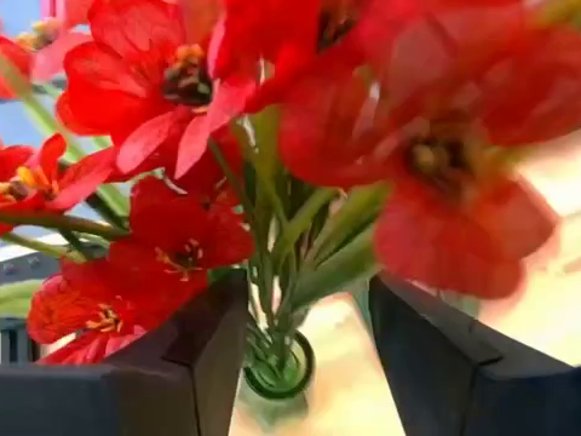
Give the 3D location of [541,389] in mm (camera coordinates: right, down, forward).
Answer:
(31, 21, 49)

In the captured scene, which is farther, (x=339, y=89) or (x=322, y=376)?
(x=322, y=376)

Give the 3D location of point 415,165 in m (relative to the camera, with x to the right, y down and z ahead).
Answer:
(0.024, -0.010, 0.077)

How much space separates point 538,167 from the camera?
0.424 meters

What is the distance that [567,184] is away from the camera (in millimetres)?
415

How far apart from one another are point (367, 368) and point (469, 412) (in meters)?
0.270

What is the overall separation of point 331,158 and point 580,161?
0.471 m

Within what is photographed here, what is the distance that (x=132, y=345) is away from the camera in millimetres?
63

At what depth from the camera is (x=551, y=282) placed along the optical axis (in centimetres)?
36.1

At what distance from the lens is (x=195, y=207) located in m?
0.097

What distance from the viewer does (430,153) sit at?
0.076m

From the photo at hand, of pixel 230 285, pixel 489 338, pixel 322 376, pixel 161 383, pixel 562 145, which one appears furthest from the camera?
pixel 562 145

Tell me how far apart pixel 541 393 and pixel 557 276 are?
38.2cm

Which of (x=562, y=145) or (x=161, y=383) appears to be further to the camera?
(x=562, y=145)

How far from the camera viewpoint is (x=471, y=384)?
0.203 ft

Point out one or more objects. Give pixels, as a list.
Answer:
- red flowers (178, 97)

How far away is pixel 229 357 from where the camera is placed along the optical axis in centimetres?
7.7

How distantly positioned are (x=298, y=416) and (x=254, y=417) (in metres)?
0.033
